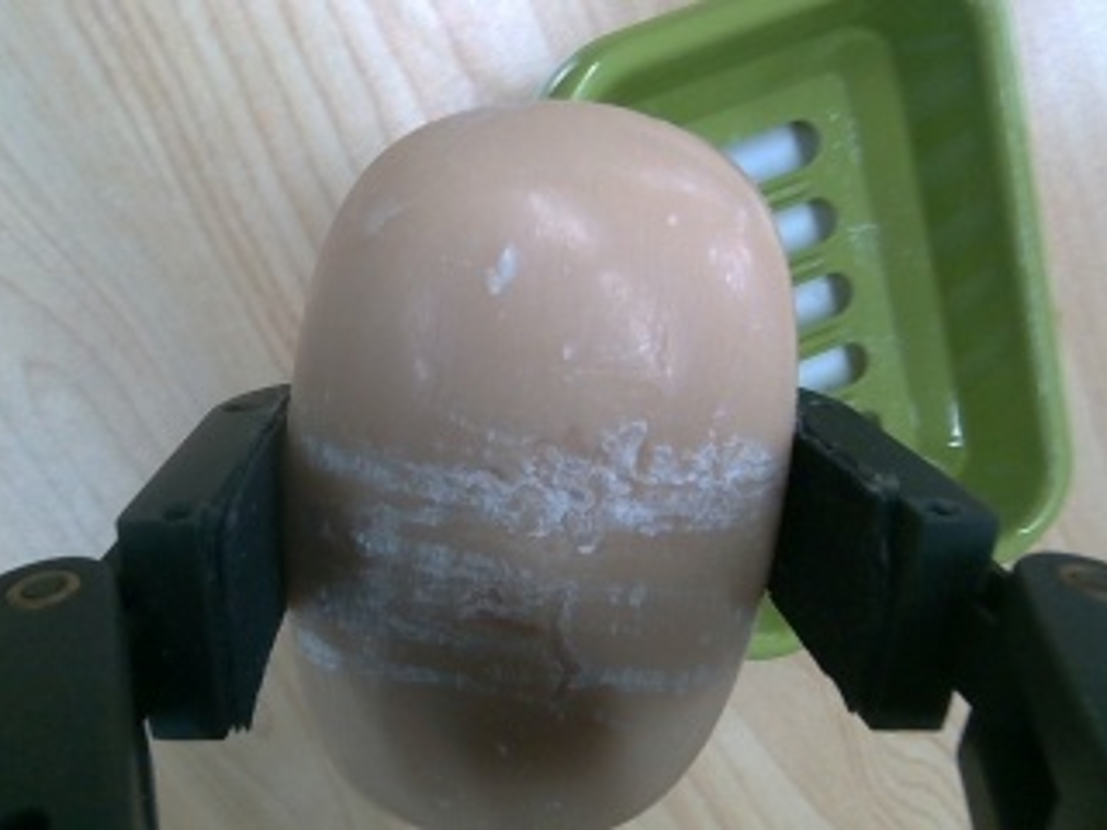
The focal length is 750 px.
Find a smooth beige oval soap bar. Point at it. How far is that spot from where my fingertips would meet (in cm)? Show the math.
Where the fingertips would meet: pixel (539, 458), depth ≈ 11.2 cm
Smooth beige oval soap bar: pixel (544, 378), depth ≈ 7.1 cm
Ahead = object depth - fingertip depth = 7.1 - 11.2 = -4.1 cm
Right of the fingertips ≈ -0.3 cm
Down from the fingertips ≈ -1.0 cm
Distance = √(ahead² + right² + down²) = √((-4.1)² + (-0.3)² + (-1.0)²) = 4.2 cm
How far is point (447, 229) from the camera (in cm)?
7.2
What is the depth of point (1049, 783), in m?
0.061
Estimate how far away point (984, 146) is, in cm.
14.4
